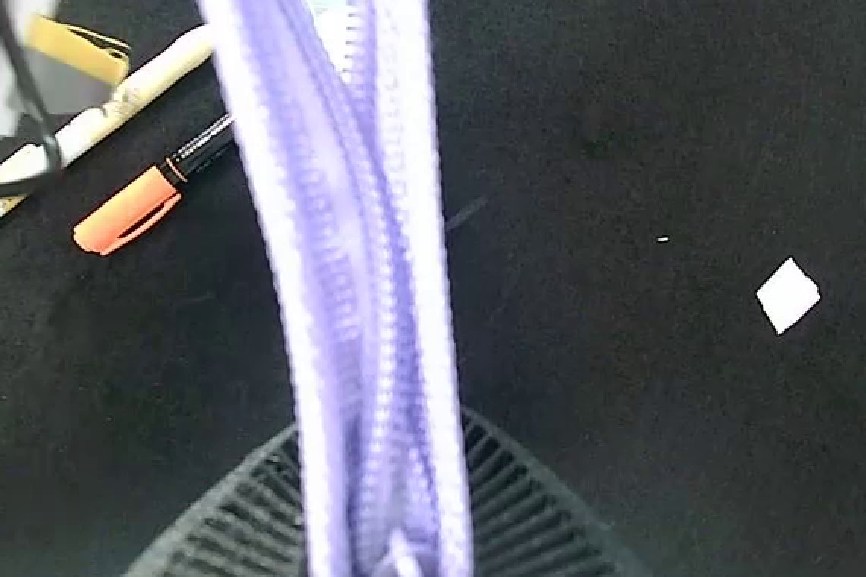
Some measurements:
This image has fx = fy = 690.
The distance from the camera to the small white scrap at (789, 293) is 28 centimetres.
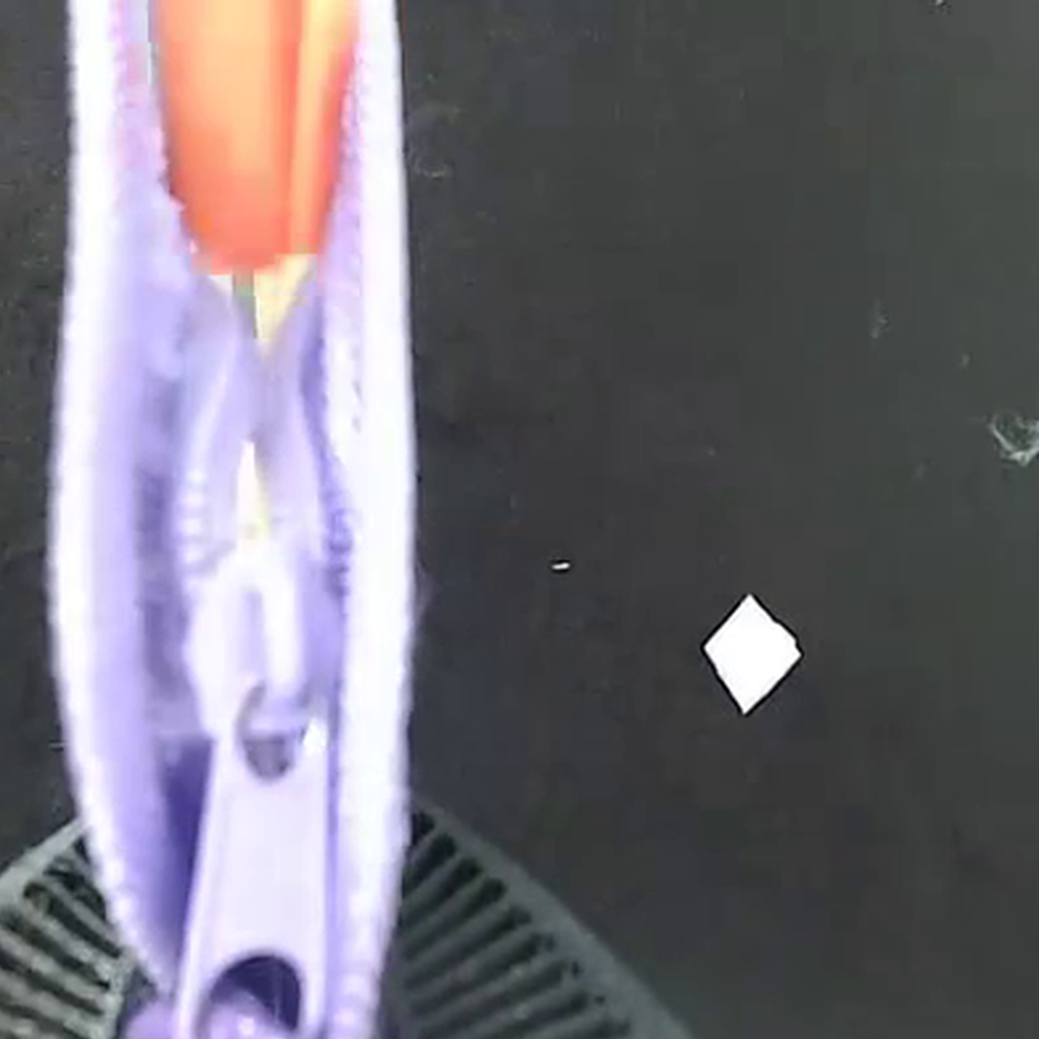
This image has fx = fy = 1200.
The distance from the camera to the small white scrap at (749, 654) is 32 centimetres.
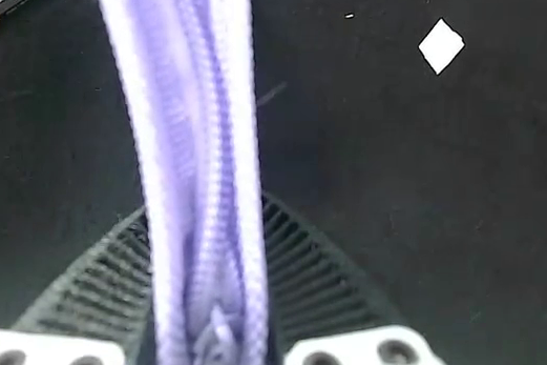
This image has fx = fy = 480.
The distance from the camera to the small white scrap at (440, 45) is 27 centimetres.
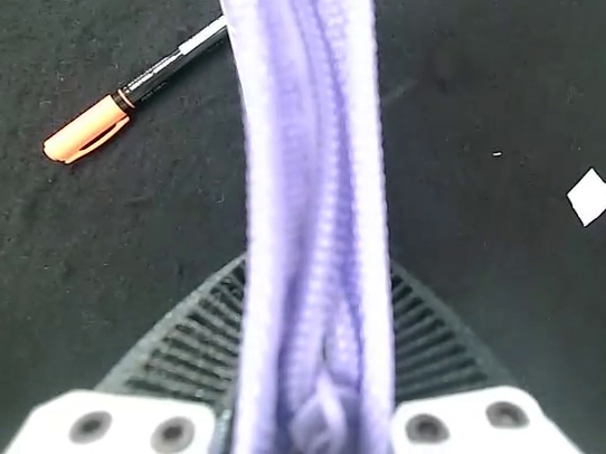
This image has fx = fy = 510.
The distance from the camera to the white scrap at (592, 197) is 26 centimetres.
